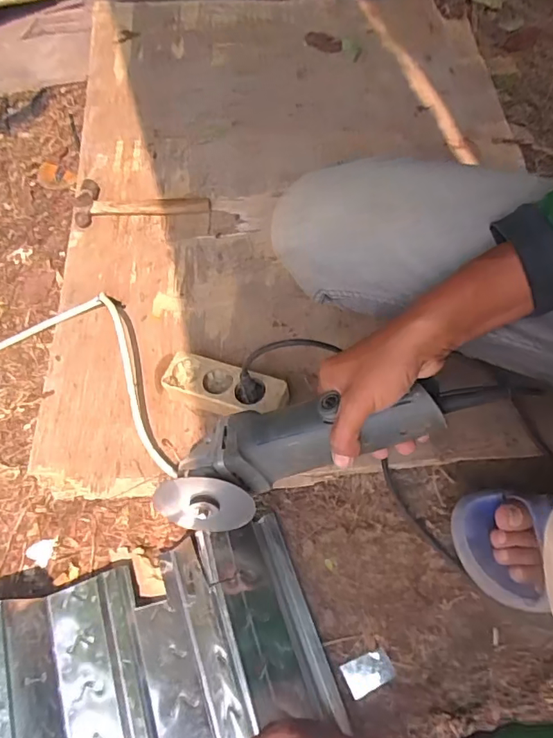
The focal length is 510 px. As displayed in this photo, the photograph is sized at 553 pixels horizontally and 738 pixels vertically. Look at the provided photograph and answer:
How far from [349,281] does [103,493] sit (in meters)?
0.385

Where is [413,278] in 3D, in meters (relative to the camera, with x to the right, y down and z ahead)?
(0.121, -0.080, 0.457)

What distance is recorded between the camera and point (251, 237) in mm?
820

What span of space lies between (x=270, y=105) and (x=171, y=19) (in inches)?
12.88

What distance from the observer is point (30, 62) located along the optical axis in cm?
103.4

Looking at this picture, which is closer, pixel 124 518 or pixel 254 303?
pixel 124 518

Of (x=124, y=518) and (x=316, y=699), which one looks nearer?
(x=316, y=699)

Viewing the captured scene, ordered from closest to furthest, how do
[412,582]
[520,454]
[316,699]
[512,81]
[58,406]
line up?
[316,699]
[412,582]
[520,454]
[58,406]
[512,81]

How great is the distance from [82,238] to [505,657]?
80.0 cm

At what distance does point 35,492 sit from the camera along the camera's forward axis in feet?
2.046

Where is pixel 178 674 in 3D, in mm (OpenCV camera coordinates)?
(-98, 305, 510)

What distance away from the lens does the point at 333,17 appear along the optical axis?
1.076 metres

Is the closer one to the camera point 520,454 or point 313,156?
point 520,454

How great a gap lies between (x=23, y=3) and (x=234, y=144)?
0.570 m

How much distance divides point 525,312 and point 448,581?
293mm

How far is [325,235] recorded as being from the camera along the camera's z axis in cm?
45.4

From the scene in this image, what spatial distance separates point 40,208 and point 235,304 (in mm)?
428

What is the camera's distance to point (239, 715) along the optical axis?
47.6 cm

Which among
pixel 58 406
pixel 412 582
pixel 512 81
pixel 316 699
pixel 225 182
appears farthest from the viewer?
pixel 512 81

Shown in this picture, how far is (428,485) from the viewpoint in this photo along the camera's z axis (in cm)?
58.8

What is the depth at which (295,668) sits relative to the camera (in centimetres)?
49.9

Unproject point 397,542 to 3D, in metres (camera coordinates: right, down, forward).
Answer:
(0.132, 0.189, 0.560)

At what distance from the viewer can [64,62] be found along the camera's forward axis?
3.396ft
